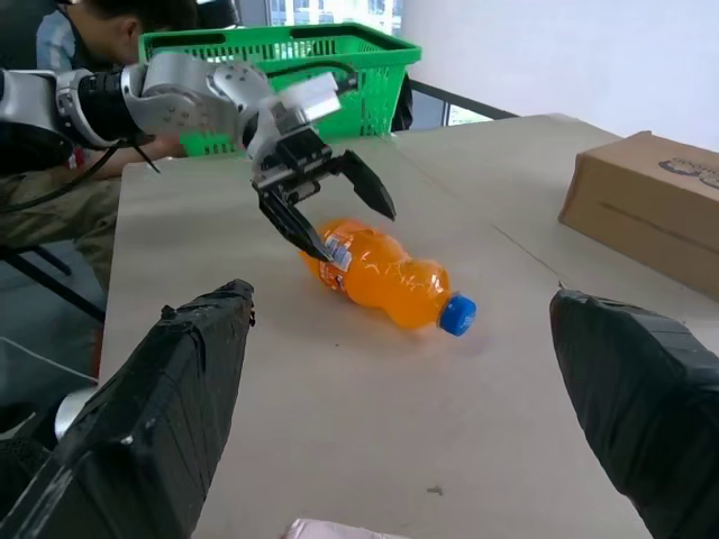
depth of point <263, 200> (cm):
34
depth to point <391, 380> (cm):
30
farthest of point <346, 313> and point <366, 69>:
point <366, 69>
